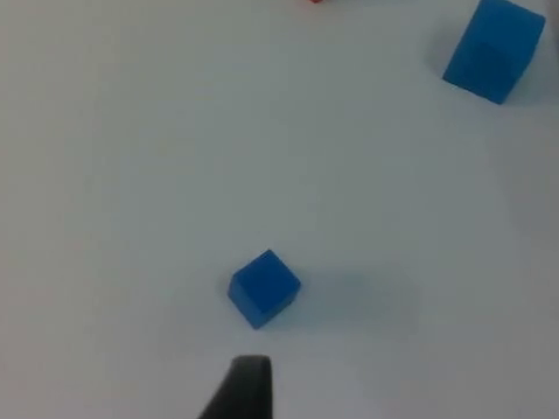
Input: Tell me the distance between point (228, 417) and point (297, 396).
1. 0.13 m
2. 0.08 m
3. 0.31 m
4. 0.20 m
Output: 3
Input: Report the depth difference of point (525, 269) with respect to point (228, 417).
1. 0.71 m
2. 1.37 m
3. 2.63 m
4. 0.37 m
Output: 4
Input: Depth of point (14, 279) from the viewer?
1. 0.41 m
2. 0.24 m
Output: 1
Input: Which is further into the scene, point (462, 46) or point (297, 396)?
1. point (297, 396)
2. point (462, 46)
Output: 2
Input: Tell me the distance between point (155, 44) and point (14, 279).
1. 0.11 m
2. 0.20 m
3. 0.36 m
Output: 2
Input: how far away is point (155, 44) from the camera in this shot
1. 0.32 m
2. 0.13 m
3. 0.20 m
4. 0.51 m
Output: 4
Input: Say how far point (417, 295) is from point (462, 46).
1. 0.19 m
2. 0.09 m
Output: 1
